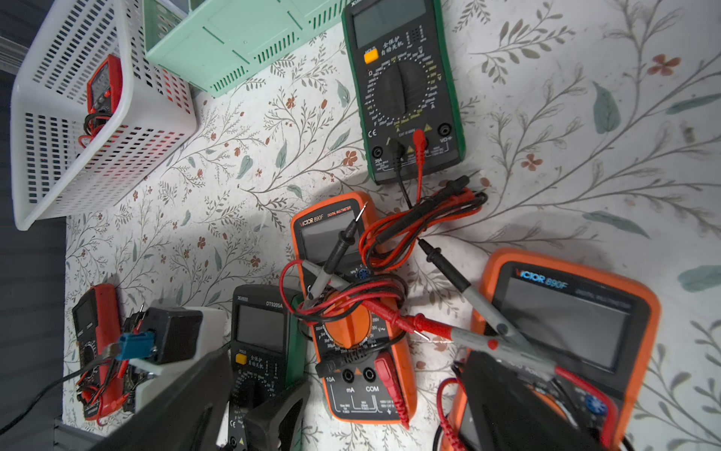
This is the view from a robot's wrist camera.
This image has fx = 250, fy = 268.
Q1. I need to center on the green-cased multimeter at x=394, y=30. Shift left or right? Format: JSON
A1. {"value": "right"}

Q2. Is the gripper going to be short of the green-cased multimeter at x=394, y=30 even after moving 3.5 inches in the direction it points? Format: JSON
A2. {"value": true}

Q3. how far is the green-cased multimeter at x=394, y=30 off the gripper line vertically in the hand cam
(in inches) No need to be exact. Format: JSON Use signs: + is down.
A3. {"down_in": -5}

